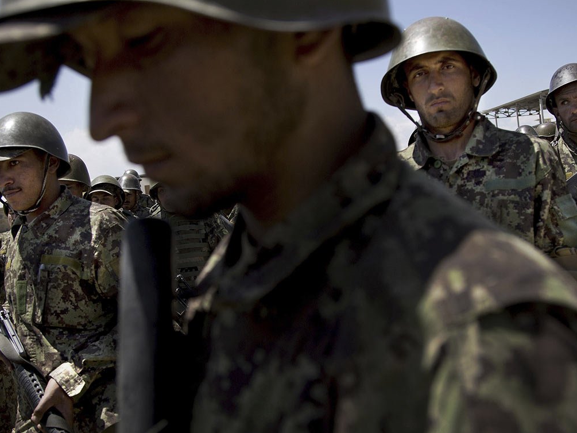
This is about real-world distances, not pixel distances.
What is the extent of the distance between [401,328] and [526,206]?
9.20ft

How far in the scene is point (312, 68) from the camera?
1.03 m

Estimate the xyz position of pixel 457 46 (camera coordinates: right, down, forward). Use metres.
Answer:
(1.15, -1.15, 3.70)

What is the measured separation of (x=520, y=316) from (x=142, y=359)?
0.80m

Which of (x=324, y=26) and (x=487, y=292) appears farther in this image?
(x=324, y=26)

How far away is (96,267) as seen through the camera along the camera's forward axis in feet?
13.3

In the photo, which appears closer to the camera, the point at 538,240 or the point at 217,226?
the point at 538,240

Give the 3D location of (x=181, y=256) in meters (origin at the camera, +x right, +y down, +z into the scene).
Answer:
(-1.32, 0.50, 7.08)

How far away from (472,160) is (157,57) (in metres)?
2.93

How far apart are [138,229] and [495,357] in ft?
3.07

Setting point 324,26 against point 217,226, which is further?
point 217,226

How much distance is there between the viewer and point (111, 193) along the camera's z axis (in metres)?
11.8

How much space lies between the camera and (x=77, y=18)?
943 millimetres

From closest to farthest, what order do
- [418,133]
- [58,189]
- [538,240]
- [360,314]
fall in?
[360,314] → [538,240] → [418,133] → [58,189]

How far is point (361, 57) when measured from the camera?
123 cm

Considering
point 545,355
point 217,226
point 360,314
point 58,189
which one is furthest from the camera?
point 217,226

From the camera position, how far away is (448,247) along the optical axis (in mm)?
806

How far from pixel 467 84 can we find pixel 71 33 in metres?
3.27

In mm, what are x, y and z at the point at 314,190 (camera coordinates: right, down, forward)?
(50, -50, 1064)

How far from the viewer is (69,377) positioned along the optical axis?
3.77 meters

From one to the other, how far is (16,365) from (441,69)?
355cm

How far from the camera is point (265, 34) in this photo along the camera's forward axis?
0.98 m

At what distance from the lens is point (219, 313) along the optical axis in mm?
1138
